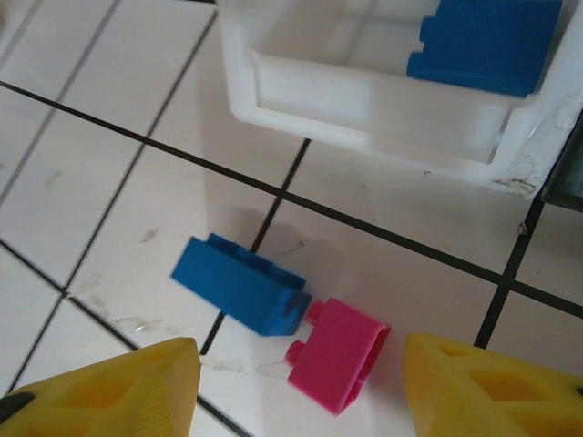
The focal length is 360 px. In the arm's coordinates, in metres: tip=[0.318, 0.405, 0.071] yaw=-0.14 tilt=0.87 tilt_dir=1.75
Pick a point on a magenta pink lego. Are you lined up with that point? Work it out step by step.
Magenta pink lego: pixel (332, 364)
Where the gripper would land, going straight down: (326, 354)
Gap right in the picture ~ 0.002 m
Gap up in the picture ~ -0.004 m
Picture right, in the arm's axes = (cos(yaw), sin(yaw)) = (cos(-0.14), sin(-0.14)) = (0.990, -0.140)
Picture up, in the arm's axes = (-sin(yaw), cos(yaw)) = (0.140, 0.990)
Move = gap right * picture right + gap up * picture up = 0.002 * (0.990, -0.140) + (-0.004) * (0.140, 0.990) = (0.001, -0.004) m
Target = tip + move = (0.318, 0.405) + (0.001, -0.004) = (0.319, 0.401) m
Distance to move = sqrt(0.001**2 + (-0.004)**2) = 0.004 m
Lined up (within 0.02 m)? 0.004 < 0.02, so yes
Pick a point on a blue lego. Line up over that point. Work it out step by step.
Blue lego: pixel (250, 289)
Where the gripper would land, going straight down: (326, 354)
Gap right in the picture ~ -0.027 m
Gap up in the picture ~ 0.022 m
Picture right, in the arm's axes = (cos(yaw), sin(yaw)) = (cos(-0.14), sin(-0.14)) = (0.990, -0.140)
Picture up, in the arm's axes = (-sin(yaw), cos(yaw)) = (0.140, 0.990)
Move = gap right * picture right + gap up * picture up = -0.027 * (0.990, -0.140) + 0.022 * (0.140, 0.990) = (-0.024, 0.026) m
Target = tip + move = (0.318, 0.405) + (-0.024, 0.026) = (0.294, 0.431) m
Distance to move = sqrt((-0.024)**2 + 0.026**2) = 0.035 m
Lined up to begin with (within 0.02 m)? 0.035 >= 0.02, so no
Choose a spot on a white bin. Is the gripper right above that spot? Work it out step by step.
White bin: pixel (316, 67)
Where the gripper would land, going straight down: (326, 354)
Gap right in the picture ~ 0.007 m, ignoring height (the point only appears left of the landing spot because of the viewpoint)
Gap up in the picture ~ 0.096 m
Picture right, in the arm's axes = (cos(yaw), sin(yaw)) = (cos(-0.14), sin(-0.14)) = (0.990, -0.140)
Picture up, in the arm's axes = (-sin(yaw), cos(yaw)) = (0.140, 0.990)
Move = gap right * picture right + gap up * picture up = 0.007 * (0.990, -0.140) + 0.096 * (0.140, 0.990) = (0.020, 0.094) m
Target = tip + move = (0.318, 0.405) + (0.020, 0.094) = (0.338, 0.499) m
Distance to move = sqrt(0.020**2 + 0.094**2) = 0.096 m
Lined up (within 0.02 m)? 0.096 >= 0.02, so no
